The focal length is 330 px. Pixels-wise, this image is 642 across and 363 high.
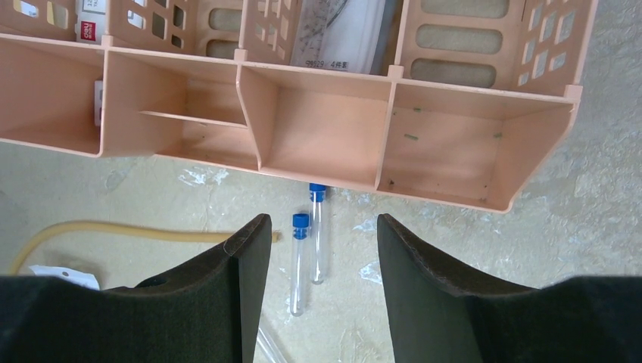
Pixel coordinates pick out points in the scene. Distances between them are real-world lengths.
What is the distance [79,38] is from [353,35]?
0.20 meters

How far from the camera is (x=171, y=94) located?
239 millimetres

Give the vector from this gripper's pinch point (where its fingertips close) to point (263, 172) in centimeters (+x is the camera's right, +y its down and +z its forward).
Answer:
(-4.1, -2.5, 7.2)

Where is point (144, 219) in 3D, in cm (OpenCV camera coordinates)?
(-16.2, 2.9, 29.0)

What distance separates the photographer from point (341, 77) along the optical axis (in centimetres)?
16.7

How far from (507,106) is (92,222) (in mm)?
345

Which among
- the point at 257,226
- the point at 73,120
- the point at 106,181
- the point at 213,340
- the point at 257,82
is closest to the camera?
the point at 213,340

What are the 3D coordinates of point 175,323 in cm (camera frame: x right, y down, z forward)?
(-2.6, 2.3, 5.6)

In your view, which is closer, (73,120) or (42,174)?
(73,120)

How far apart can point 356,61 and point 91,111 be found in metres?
0.22

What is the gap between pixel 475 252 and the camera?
0.25 m

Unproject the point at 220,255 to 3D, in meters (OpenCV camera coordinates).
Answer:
(-0.031, 0.020, 0.095)

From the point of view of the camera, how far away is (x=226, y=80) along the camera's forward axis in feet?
0.77

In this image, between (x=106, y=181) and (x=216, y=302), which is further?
(x=106, y=181)

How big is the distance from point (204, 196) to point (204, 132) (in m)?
0.06

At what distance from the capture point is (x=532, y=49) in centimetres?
19.5

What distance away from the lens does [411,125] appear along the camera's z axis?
0.24 m

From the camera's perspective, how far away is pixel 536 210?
23.6 cm

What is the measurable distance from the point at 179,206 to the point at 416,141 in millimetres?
204

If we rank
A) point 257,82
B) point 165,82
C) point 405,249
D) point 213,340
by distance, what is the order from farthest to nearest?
point 165,82
point 257,82
point 405,249
point 213,340

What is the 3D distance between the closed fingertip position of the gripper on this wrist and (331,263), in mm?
125

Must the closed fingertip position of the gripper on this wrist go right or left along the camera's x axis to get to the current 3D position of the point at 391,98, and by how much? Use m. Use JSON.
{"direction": "right", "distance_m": 0.033}

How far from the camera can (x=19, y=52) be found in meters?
0.21

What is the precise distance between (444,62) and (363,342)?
226 mm

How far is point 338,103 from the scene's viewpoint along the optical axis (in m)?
0.22

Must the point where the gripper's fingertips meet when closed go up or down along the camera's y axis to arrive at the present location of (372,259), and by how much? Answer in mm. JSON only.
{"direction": "down", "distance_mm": 42}

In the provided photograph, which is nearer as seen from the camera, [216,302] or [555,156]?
[216,302]
